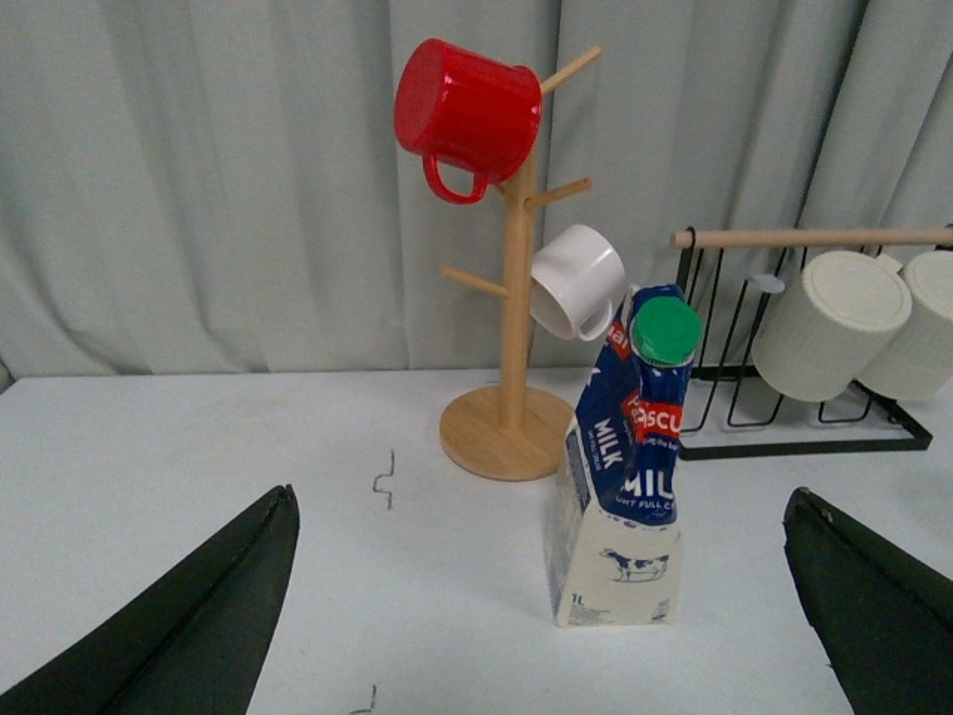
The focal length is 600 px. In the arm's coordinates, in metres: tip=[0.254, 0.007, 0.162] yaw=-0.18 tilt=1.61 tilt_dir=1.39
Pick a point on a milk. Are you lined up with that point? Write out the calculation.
Milk: at (626, 469)
Going straight down, the gripper lands: below the image
Offset right in the image ≈ 0.068 m
Offset up in the image ≈ 0.154 m
Image right, in the arm's axes = (cos(yaw), sin(yaw)) = (cos(-0.18), sin(-0.18)) = (0.984, -0.179)
Image up, in the arm's axes = (-sin(yaw), cos(yaw)) = (0.179, 0.984)
Move = offset right * image right + offset up * image up = 0.068 * (0.984, -0.179) + 0.154 * (0.179, 0.984) = (0.094, 0.139) m
Goal = tip + move = (0.254, 0.007) + (0.094, 0.139) = (0.348, 0.146) m
Distance to move = sqrt(0.094^2 + 0.139^2) = 0.168 m
Lined up (within 0.02 m)? 0.168 >= 0.02, so no
